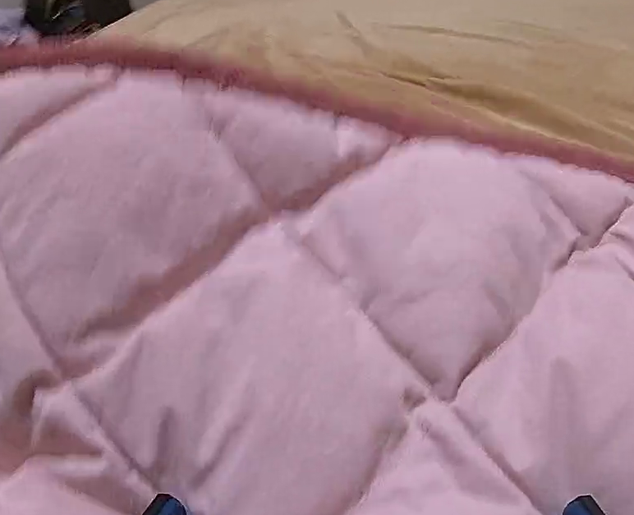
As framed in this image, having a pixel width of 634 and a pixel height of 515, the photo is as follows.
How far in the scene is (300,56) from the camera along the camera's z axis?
1.903 ft

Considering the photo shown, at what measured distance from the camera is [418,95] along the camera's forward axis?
0.446 m

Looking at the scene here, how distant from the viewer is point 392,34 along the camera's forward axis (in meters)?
0.618

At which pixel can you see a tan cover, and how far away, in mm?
(503, 34), 607 mm

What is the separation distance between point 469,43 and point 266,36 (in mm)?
285

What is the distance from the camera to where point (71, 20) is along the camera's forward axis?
5.450ft

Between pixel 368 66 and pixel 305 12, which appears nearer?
pixel 368 66

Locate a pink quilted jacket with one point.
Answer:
(346,322)

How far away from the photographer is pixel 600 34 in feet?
2.079

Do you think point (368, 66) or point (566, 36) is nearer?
point (368, 66)

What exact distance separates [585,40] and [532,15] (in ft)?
0.437

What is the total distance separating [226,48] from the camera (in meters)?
0.667

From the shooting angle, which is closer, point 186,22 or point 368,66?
point 368,66

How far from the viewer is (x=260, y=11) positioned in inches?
33.40

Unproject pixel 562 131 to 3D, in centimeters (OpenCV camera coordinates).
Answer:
(20.0, -11.6, 38.2)

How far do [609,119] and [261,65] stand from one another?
0.382 metres

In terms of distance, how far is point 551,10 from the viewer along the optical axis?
741 mm

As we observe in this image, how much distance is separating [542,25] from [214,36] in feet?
1.623

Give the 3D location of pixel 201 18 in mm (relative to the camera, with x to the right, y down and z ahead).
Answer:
(-227, -469, 882)
